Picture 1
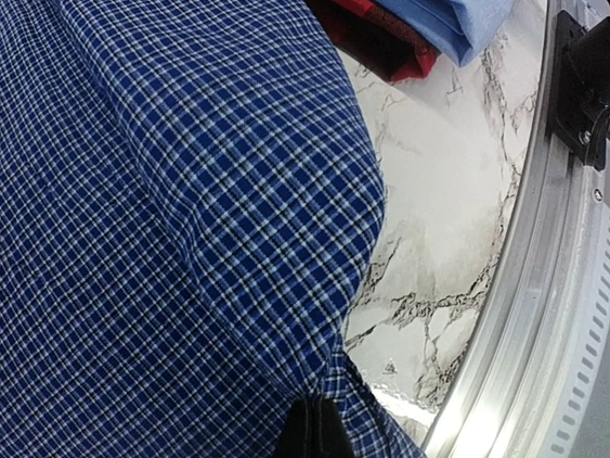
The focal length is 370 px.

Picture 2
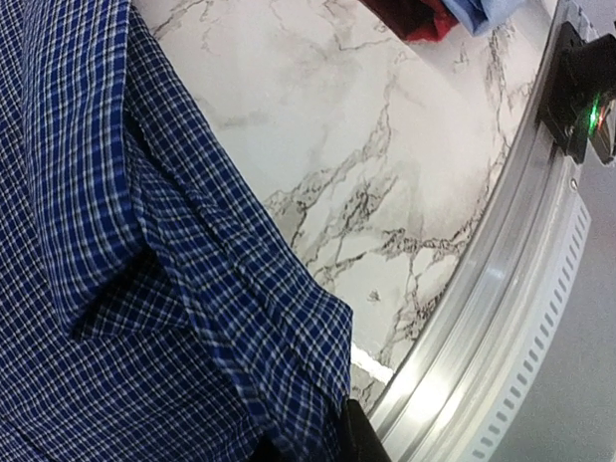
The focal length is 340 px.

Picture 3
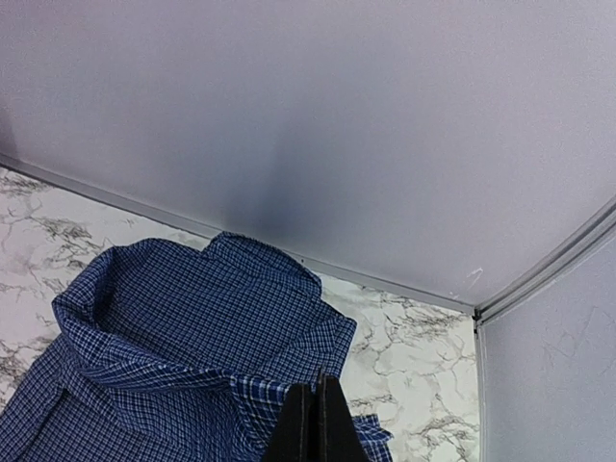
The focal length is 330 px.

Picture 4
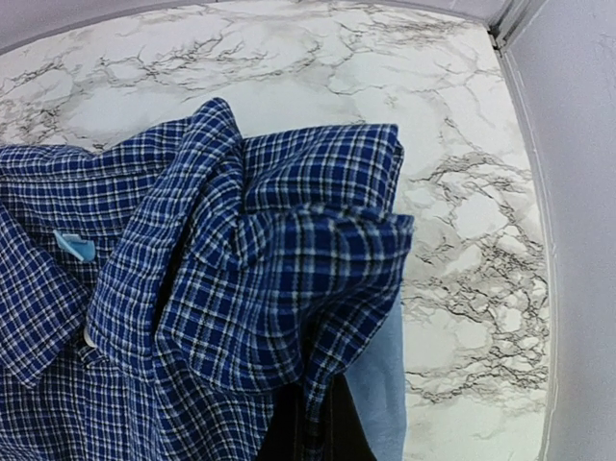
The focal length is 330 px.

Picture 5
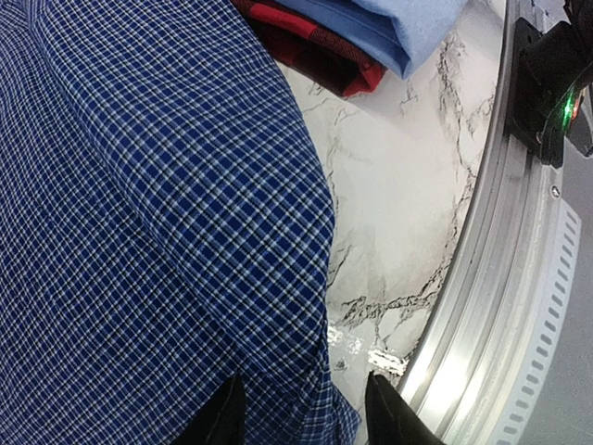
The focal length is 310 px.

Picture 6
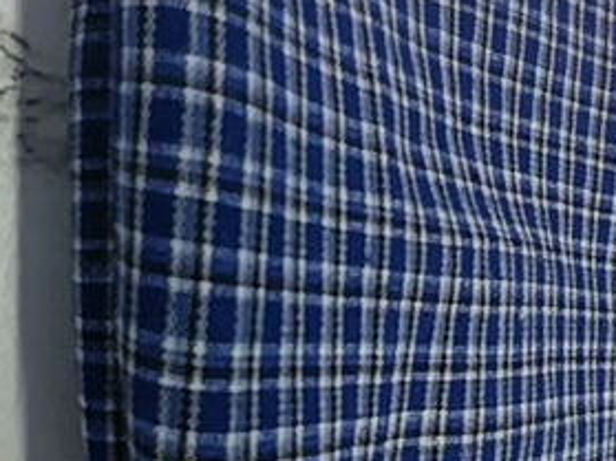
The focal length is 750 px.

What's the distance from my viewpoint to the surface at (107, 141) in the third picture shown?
41.6 cm.
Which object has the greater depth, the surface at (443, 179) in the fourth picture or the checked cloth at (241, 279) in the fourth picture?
The surface at (443, 179) in the fourth picture.
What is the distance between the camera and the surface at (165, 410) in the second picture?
12.1 cm.
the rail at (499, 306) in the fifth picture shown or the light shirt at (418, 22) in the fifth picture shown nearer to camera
The light shirt.
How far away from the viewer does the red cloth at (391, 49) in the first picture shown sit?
18.3 cm.
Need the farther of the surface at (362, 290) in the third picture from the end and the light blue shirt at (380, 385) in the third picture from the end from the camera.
The light blue shirt at (380, 385) in the third picture from the end.
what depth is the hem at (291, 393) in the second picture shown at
8.6 cm.
